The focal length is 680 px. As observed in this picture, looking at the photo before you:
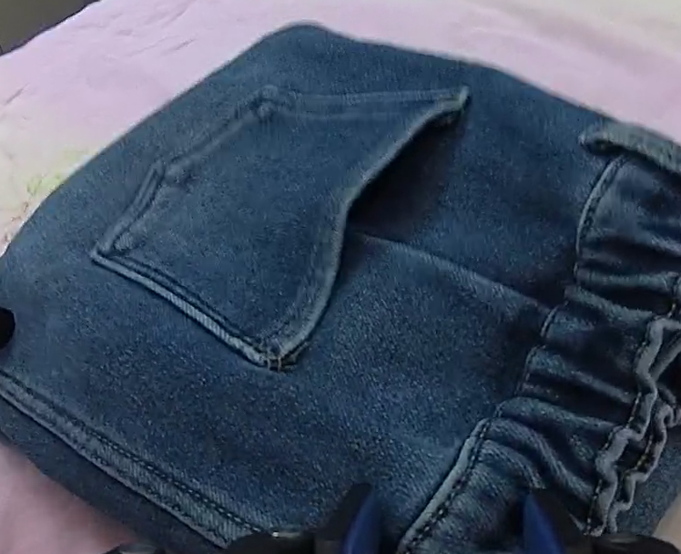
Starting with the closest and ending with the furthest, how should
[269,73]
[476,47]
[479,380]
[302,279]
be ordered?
[479,380]
[302,279]
[269,73]
[476,47]

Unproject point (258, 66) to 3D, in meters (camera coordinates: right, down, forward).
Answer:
(-0.045, -0.107, 0.334)

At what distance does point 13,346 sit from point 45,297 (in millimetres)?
22

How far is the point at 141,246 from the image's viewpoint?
0.785ft

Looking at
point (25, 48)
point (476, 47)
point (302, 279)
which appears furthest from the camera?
point (25, 48)

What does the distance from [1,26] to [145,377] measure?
318.3 centimetres

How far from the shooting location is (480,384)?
0.516 feet

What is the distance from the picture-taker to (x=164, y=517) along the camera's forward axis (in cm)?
16.3

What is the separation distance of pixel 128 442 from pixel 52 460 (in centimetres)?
3.5

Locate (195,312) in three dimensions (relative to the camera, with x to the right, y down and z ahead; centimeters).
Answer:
(-4.5, 1.0, 20.3)

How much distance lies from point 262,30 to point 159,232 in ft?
1.153

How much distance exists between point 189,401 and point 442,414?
0.231 feet

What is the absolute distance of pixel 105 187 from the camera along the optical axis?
287mm

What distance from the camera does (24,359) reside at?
22.1cm

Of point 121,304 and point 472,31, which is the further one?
point 472,31

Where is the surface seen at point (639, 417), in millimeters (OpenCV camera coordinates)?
(65, 31, 136)

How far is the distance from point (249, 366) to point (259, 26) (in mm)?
439

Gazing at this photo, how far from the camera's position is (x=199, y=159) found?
0.912 feet

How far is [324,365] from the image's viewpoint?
176mm

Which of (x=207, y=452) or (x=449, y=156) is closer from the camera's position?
(x=207, y=452)

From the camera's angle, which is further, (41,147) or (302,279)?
(41,147)

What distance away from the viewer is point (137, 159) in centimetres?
29.9

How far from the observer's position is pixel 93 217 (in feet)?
0.879
